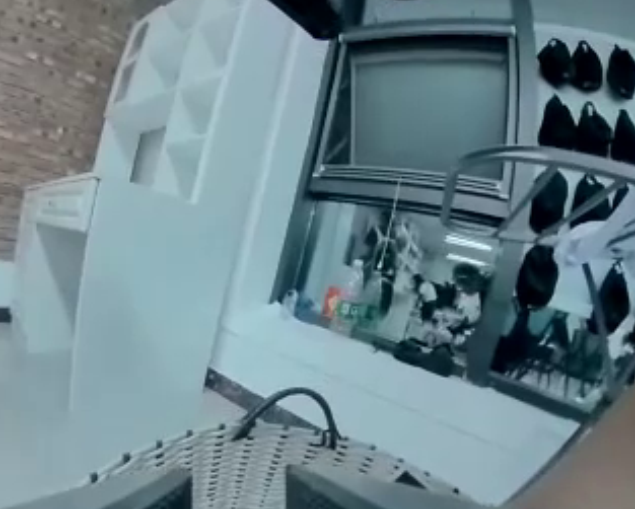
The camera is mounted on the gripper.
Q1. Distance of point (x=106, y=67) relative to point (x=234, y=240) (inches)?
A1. about 58.8 in

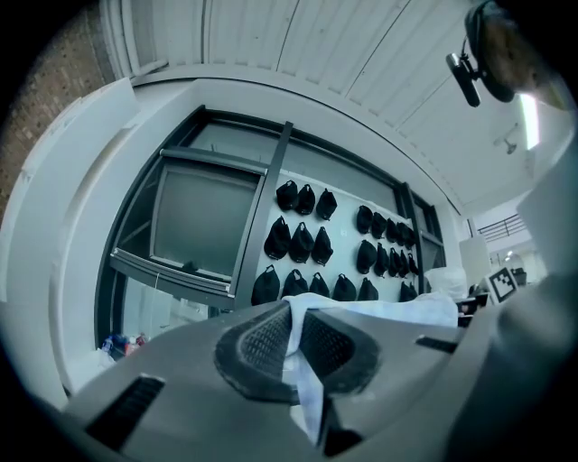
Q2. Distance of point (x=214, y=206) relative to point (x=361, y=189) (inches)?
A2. about 56.8 in

